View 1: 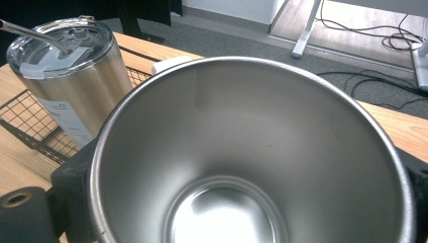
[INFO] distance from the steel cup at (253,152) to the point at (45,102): 18.8 centimeters
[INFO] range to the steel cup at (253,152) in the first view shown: 11.2 centimeters
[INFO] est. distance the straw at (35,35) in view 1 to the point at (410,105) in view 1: 172.0 centimeters
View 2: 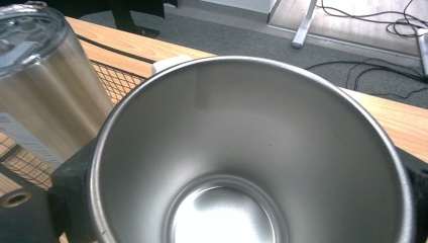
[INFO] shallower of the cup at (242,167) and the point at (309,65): The cup at (242,167)
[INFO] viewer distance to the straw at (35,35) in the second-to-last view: 15.8 centimeters
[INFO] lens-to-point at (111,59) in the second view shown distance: 40.0 centimeters
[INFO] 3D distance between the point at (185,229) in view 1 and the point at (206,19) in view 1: 205.0 centimeters
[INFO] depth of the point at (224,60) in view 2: 8.9 centimeters
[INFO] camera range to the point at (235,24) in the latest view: 170.4 centimeters
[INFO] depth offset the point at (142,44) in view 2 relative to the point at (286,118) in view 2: 33.1 centimeters
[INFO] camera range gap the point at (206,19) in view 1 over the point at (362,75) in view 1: 47.1 centimeters
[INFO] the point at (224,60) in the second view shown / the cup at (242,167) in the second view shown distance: 6.0 centimeters
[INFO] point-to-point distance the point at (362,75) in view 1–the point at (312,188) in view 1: 169.6 centimeters
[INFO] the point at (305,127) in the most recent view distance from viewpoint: 9.3 centimeters
